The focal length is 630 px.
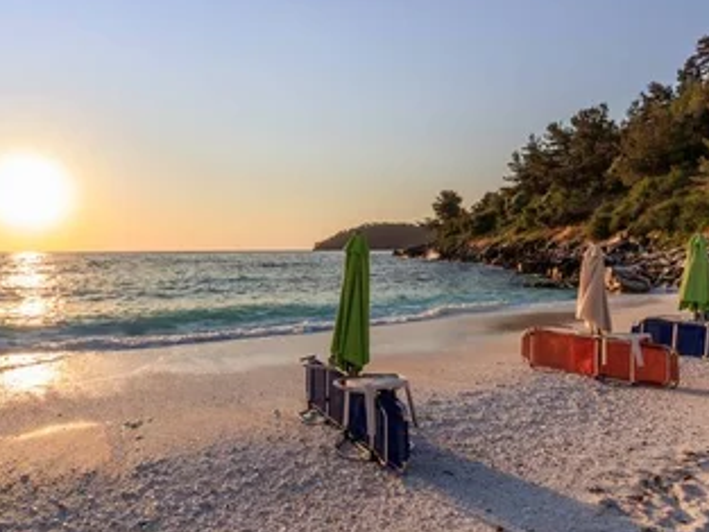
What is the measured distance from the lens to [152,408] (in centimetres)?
933

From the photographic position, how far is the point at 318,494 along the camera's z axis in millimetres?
6001

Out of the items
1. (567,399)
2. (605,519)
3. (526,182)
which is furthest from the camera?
(526,182)

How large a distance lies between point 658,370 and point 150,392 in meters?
8.34

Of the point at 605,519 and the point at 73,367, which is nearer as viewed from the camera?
the point at 605,519

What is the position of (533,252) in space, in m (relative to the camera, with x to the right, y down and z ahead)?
(16.26, -1.12, 58.70)

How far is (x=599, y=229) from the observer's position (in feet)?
178

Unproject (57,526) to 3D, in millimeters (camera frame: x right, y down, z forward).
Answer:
(-2563, 2250, 5243)

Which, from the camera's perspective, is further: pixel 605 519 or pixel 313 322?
pixel 313 322

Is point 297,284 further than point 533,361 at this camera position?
Yes

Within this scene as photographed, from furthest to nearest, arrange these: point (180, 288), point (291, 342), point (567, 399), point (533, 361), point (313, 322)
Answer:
1. point (180, 288)
2. point (313, 322)
3. point (291, 342)
4. point (533, 361)
5. point (567, 399)

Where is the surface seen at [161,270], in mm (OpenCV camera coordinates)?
(-23072, 655, 74662)

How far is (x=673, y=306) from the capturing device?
80.1 feet

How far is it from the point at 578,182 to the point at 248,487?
67995mm

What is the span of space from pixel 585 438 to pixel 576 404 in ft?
5.46

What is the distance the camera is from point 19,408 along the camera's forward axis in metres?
9.34

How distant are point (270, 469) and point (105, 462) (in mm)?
1888

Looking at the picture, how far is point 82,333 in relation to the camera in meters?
20.6

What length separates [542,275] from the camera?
1960 inches

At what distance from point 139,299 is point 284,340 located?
70.4 feet

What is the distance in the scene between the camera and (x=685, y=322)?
1278 centimetres

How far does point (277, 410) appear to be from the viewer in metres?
9.09

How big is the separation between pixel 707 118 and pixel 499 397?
57.2 metres
